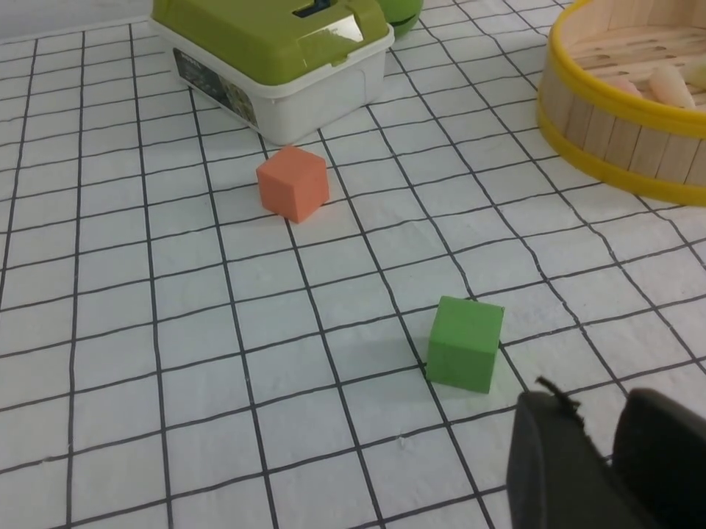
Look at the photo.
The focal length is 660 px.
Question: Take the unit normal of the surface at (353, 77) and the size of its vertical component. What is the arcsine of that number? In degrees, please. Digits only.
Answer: 13

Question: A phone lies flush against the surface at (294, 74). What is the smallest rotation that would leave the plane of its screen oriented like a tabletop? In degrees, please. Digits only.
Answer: 78

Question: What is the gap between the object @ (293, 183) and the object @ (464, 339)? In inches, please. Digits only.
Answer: 5.4

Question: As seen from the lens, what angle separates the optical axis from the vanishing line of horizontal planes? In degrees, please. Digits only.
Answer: 44

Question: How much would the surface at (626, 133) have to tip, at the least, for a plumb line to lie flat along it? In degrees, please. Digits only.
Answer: 1

